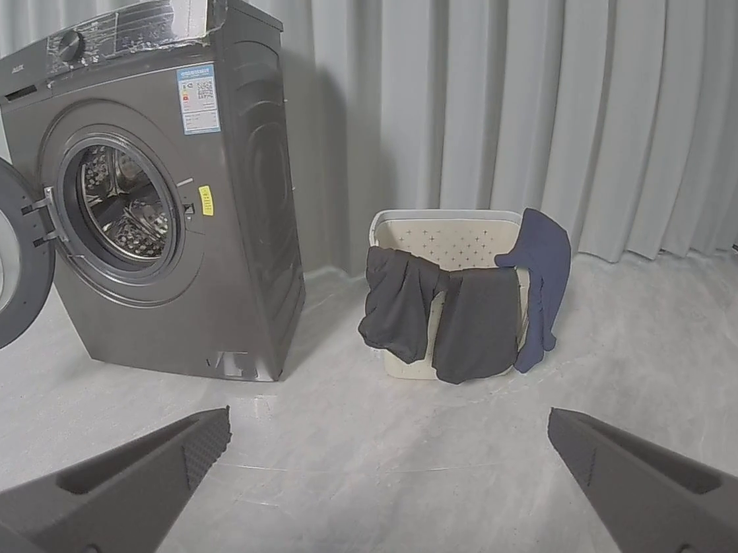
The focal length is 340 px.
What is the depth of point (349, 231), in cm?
116.9
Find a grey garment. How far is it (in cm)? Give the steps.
Location: (478, 326)
Opposite edges: (438, 325), (519, 325)
Apparent size = 519 - 438 = 81 px
Actual size ≈ 16.6 cm
Distance from the camera = focal length × actual size / apparent size = 340 × 16.6 / 81 = 69.7 cm
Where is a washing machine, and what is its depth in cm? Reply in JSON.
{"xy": [131, 175], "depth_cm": 87.4}
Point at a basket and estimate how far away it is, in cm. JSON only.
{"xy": [456, 239], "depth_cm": 89.9}
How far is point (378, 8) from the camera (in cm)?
94.1
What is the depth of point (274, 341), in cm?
77.5
